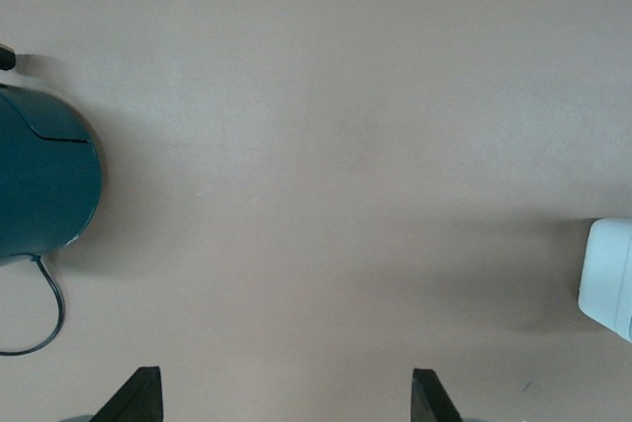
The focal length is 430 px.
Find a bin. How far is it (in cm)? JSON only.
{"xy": [618, 281], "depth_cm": 52.8}
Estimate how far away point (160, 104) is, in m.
0.578
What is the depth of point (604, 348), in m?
0.627
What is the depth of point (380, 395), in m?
0.645
